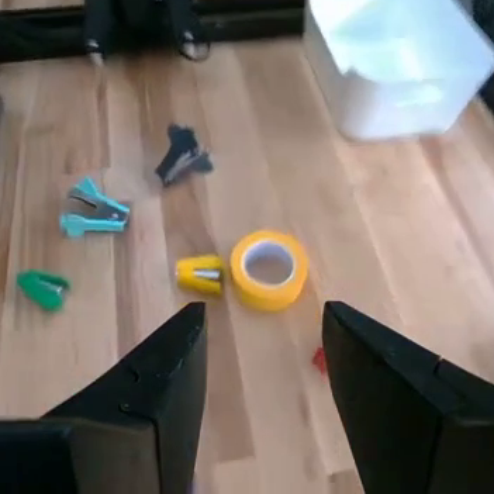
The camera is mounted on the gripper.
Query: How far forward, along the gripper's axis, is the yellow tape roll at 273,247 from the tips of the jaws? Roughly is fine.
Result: 0.24 meters
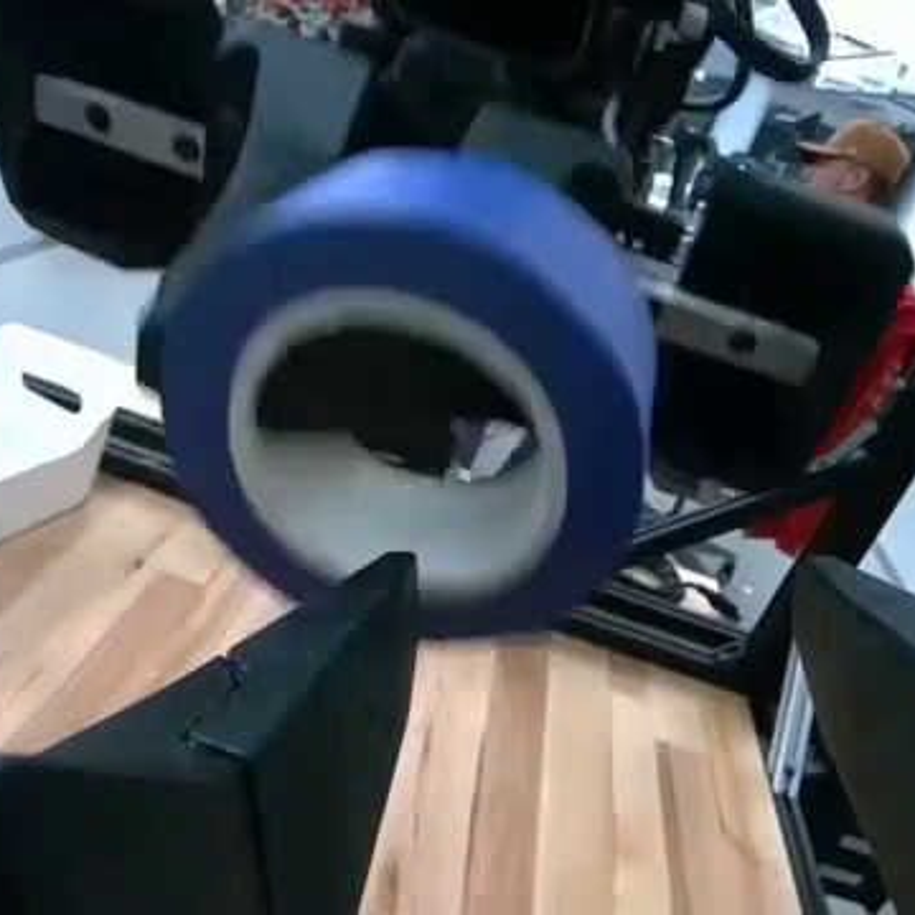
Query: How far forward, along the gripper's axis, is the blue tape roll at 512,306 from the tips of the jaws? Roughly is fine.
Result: 0.01 meters
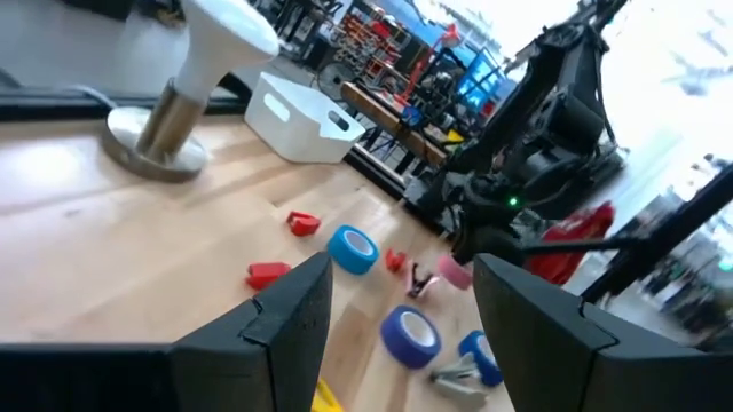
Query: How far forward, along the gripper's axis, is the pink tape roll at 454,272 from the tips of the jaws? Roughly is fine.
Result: 0.38 meters
